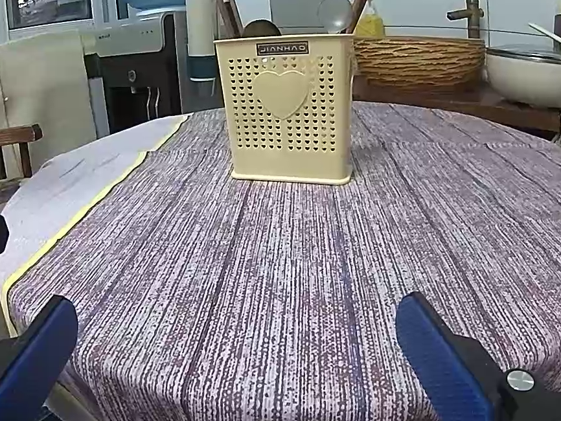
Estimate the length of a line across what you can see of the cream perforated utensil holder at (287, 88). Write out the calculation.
True size ~ 13.0 cm
Edges: (225, 109), (349, 109)
Size in the image = 349 - 225 = 124 px
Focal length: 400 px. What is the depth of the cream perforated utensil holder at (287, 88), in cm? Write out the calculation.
Distance = focal length * true size / size in the image = 400 * 13.0 / 124 = 41.9 cm
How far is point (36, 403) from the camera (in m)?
0.078
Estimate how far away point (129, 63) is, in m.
1.097
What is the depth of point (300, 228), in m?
0.327
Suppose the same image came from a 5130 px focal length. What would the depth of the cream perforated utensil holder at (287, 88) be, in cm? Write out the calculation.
Distance = focal length * true size / size in the image = 5130 * 13.0 / 124 = 537.8 cm
